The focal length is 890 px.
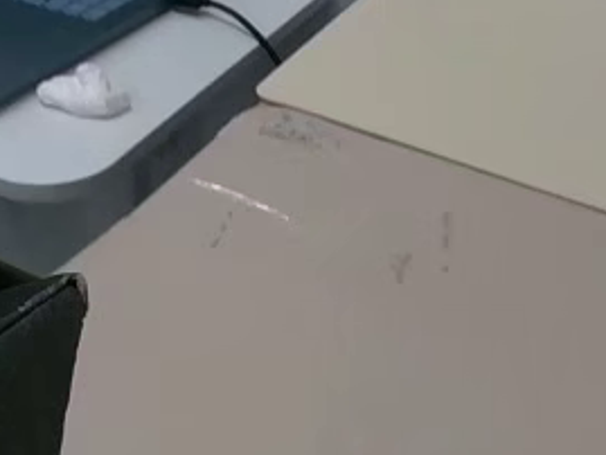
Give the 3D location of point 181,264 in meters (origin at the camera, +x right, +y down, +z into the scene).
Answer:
(-0.036, 0.011, 0.265)

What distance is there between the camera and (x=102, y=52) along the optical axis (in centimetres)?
57.2

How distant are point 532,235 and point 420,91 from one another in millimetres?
101

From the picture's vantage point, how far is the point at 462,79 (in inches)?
15.08

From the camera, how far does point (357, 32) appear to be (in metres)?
0.41

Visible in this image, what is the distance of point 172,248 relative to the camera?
271 mm

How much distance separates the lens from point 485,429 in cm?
22.2

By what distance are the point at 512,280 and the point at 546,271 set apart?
0.01 meters

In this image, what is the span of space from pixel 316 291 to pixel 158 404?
6.3cm

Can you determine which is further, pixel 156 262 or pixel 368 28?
pixel 368 28

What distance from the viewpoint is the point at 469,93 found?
37.4cm

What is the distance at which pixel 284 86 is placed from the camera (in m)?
0.36

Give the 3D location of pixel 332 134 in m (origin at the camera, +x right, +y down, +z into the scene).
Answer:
(0.011, -0.035, 0.337)

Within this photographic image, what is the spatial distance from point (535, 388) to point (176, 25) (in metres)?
0.45

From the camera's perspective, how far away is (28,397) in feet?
0.27

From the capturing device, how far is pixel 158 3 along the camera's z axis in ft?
2.04

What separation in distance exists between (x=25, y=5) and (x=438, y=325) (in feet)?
1.47

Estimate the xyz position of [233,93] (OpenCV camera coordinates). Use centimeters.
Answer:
(-4.4, -8.5, 56.9)

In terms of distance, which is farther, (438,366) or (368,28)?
(368,28)

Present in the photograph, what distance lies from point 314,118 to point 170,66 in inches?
9.56
